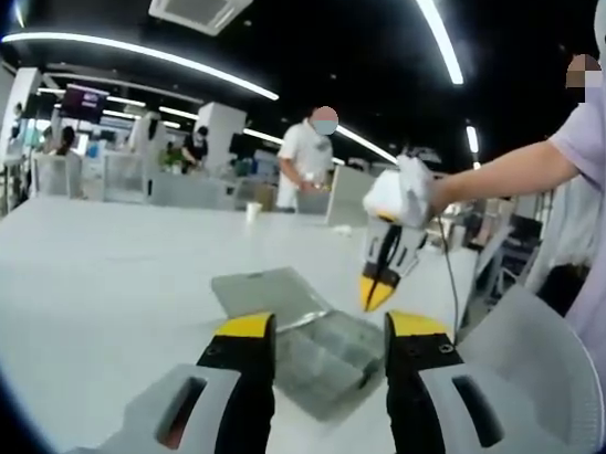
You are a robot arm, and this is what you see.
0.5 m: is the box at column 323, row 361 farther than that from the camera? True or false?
false

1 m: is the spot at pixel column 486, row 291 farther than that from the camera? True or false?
true

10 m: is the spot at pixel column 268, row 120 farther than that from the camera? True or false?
false

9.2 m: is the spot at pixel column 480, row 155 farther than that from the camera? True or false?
false

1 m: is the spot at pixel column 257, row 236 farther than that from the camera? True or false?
false

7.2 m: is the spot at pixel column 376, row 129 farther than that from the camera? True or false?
false

